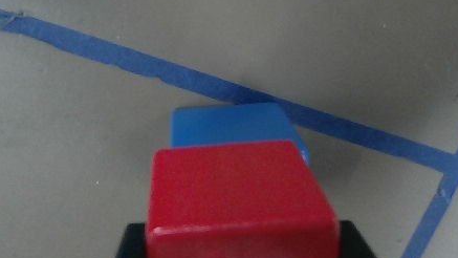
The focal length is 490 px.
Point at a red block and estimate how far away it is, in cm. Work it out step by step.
Pixel: (243, 229)
Edge pixels: (147, 232), (339, 232)
Size in the image = 339 - 147 = 192 px
Real size ≈ 5.2 cm
Depth = focal length × real size / size in the image = 490 × 5.2 / 192 = 13.3 cm
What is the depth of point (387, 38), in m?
0.214
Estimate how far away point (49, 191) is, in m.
0.225
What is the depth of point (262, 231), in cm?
12.9
